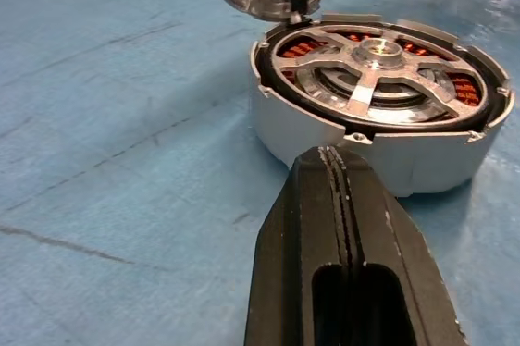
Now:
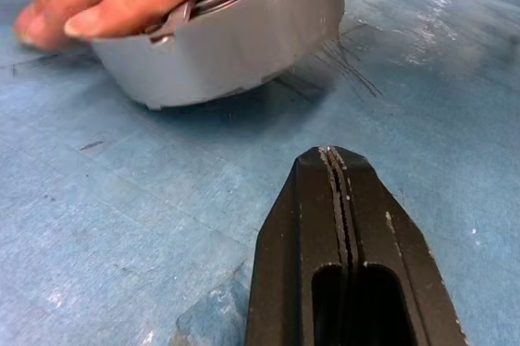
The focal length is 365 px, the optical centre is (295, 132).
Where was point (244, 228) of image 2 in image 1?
hidden
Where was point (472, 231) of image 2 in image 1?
out of view
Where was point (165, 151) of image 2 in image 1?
hidden
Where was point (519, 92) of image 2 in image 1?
out of view
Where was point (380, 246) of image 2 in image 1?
on the gripper
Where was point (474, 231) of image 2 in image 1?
out of view
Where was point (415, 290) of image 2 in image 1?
on the gripper
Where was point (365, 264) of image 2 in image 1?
on the gripper
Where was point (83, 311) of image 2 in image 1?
out of view
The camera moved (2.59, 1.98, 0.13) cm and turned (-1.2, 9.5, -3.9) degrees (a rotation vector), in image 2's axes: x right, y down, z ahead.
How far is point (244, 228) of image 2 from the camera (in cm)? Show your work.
Same point in image 1: hidden, so can't triangulate
Depth: about 10.4 cm
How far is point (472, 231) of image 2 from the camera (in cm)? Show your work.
Same point in image 1: out of view, so can't triangulate
Depth: about 12.2 cm
